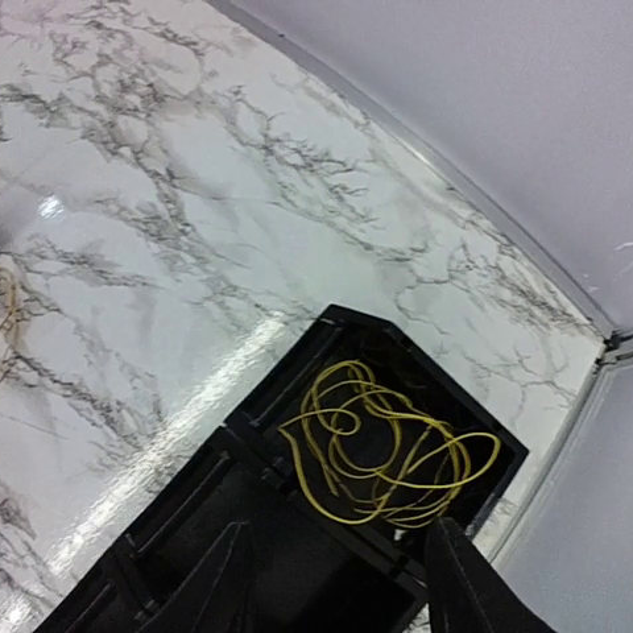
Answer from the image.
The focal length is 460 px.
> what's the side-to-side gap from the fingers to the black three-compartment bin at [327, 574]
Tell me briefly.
Roughly 0.9 cm left for the black three-compartment bin at [327, 574].
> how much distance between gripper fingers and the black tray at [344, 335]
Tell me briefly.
23.9 cm, roughly.
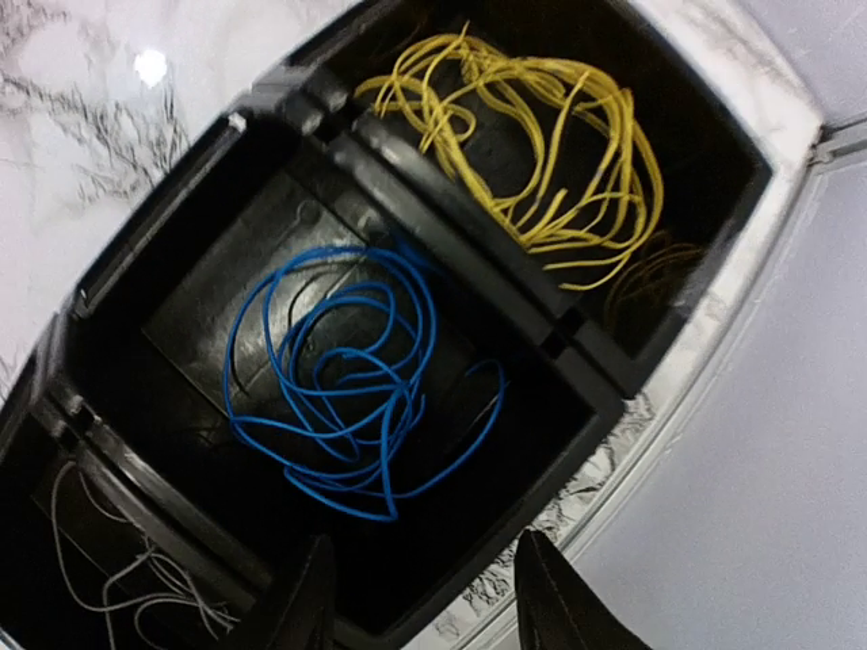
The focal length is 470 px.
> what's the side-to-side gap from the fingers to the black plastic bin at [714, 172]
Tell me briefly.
Roughly 12.3 cm right for the black plastic bin at [714, 172].
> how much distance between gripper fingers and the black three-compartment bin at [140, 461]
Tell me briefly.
8.7 cm, roughly.
